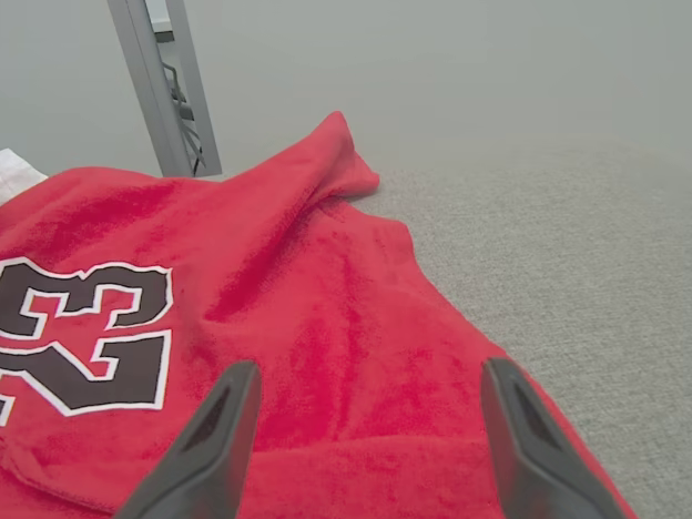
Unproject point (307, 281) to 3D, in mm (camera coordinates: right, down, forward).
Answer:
(-17, 10, 236)

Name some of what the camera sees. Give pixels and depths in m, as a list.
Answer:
- garment (319, 328): 0.203 m

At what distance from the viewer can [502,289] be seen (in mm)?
231

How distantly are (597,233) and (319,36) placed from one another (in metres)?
0.440

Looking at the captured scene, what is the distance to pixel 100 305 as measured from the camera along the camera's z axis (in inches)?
8.93

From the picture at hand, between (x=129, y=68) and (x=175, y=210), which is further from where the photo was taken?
(x=129, y=68)

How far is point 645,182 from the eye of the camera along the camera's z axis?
33.2cm

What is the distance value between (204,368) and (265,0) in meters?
0.510

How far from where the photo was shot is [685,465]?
6.08 inches

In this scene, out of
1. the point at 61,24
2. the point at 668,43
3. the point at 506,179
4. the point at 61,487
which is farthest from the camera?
the point at 668,43

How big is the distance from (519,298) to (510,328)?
0.021 metres

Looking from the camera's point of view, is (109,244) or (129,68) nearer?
(109,244)

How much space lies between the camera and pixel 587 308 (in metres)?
0.219

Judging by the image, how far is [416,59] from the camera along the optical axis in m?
0.643

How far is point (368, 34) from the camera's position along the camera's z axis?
2.051 ft

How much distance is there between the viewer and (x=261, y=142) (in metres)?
0.670

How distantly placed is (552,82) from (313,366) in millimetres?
607

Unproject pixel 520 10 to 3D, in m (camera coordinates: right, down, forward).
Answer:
(0.192, -0.272, 0.630)
